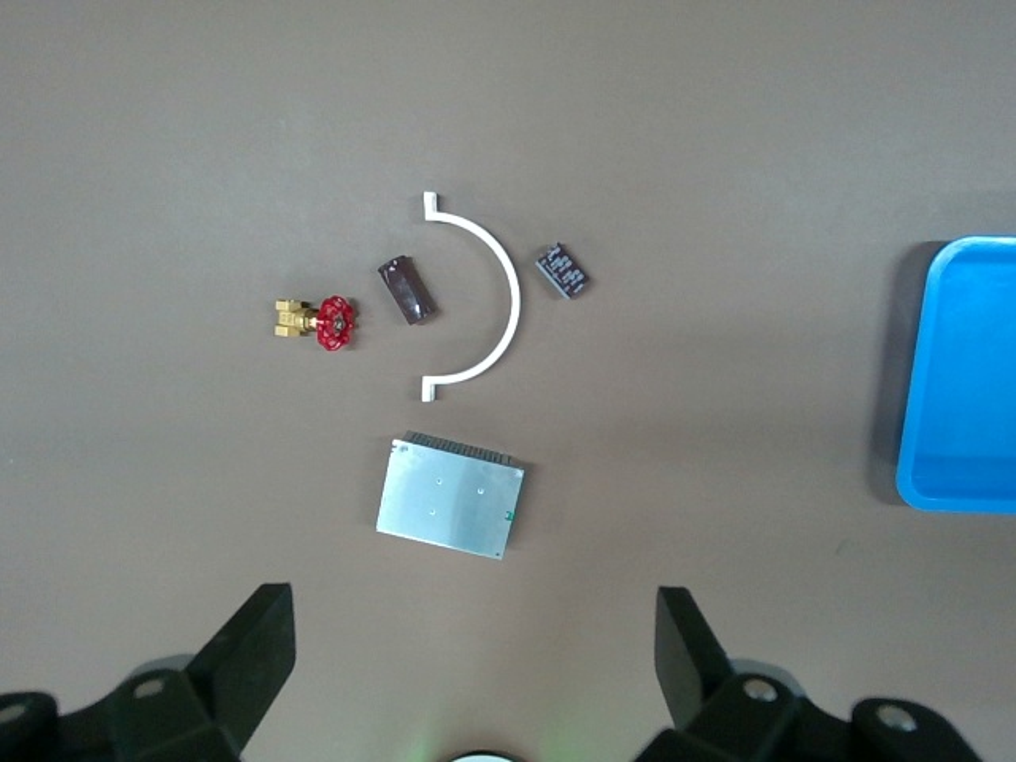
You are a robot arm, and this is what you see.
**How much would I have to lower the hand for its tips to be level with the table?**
18.0 inches.

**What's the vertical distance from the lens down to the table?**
23.9 inches.

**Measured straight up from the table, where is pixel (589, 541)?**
0.0 inches.

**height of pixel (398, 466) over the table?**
1.4 inches.

